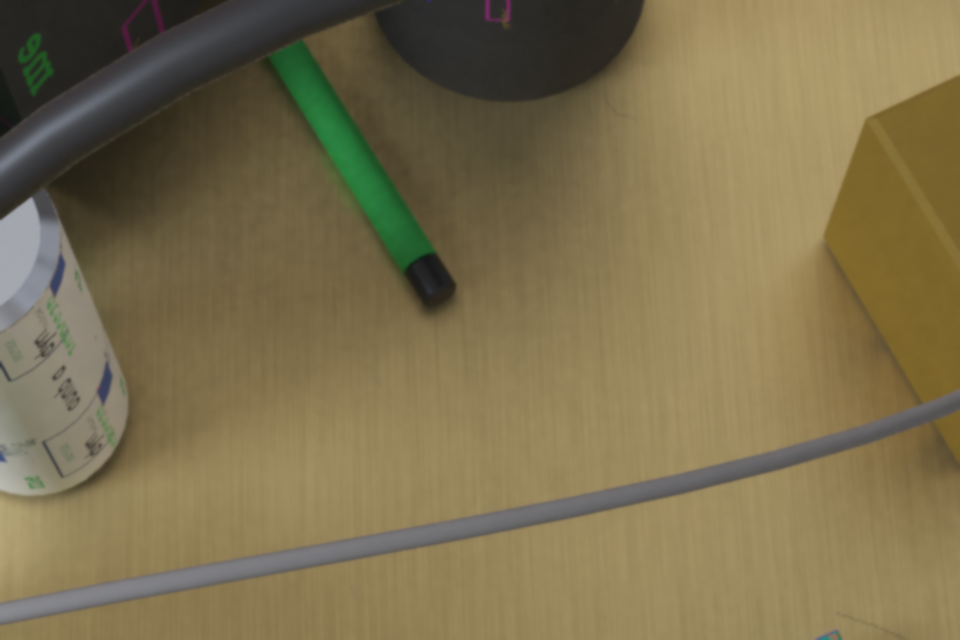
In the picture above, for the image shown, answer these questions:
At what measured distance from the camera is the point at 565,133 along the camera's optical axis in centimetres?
73.5

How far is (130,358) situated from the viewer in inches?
27.91

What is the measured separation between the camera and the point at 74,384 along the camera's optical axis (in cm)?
63.2

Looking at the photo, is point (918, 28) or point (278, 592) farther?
point (918, 28)

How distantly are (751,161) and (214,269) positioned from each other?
0.548 feet

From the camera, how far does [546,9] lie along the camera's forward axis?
0.684 metres

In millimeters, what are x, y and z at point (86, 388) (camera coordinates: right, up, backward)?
(-106, -18, -643)

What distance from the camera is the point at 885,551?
0.689 m

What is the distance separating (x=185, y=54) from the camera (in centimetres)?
37.1

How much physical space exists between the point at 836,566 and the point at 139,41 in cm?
26.0

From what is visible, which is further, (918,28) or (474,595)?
(918,28)

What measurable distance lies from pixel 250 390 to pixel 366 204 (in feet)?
0.216

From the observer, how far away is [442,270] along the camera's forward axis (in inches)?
27.86

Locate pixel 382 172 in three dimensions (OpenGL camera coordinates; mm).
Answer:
(-29, 44, -719)

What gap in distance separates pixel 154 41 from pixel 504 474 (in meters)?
0.340

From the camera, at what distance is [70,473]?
26.78 inches

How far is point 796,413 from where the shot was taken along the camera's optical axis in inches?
27.71

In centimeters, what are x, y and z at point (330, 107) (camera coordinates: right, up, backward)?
(-4.5, 6.4, -72.5)

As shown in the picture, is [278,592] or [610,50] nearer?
[278,592]

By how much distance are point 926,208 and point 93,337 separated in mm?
224

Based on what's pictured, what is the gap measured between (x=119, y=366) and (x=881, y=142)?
0.230m
